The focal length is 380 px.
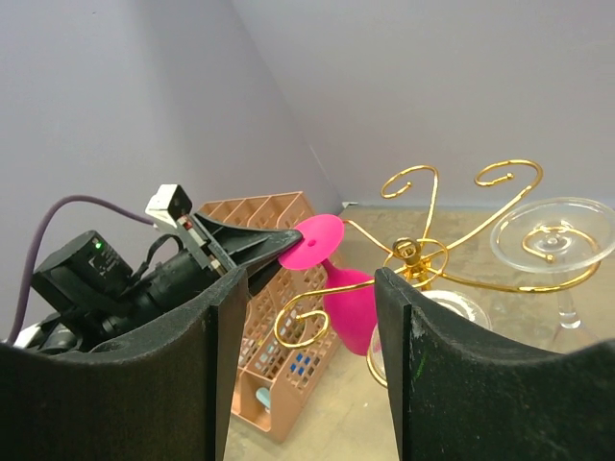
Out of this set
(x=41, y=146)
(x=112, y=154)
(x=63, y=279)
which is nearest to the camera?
(x=63, y=279)

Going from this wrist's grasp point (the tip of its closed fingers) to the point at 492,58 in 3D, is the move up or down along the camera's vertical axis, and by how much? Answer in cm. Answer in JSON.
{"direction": "up", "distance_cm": 31.1}

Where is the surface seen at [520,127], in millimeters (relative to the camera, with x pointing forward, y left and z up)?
(672, -371, 195)

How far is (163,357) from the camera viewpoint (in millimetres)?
68

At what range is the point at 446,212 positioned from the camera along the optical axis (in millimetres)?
866

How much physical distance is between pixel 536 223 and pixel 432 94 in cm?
56.1

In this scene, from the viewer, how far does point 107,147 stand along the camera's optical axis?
2.424 feet

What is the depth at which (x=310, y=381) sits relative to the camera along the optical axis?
0.66 metres

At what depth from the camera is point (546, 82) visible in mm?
596

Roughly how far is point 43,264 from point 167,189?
14.6cm

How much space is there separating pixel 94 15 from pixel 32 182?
0.34m

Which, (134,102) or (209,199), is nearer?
(134,102)

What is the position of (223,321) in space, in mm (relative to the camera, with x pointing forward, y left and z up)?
(110, 26, -25)

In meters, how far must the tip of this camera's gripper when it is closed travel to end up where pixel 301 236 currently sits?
0.25

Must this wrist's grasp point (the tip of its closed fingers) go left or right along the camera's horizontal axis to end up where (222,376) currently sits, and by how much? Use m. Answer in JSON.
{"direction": "left", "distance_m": 0.026}

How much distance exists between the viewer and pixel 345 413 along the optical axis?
1.966 feet

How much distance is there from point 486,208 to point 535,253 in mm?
630

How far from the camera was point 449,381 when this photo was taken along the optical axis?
0.226 feet

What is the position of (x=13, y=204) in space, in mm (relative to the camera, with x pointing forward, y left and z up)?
(653, 526, 55)

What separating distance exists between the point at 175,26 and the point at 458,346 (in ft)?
3.03

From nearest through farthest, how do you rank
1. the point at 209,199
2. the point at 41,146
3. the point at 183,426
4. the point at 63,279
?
the point at 183,426, the point at 63,279, the point at 41,146, the point at 209,199

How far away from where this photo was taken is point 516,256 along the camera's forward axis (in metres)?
0.23

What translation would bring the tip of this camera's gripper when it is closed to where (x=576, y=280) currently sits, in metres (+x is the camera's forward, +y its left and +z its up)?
(0.056, -0.146, -0.009)

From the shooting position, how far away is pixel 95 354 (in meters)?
0.07

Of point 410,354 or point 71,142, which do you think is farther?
point 71,142

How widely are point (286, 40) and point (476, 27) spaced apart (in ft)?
1.40

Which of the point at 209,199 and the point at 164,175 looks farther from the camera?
the point at 209,199
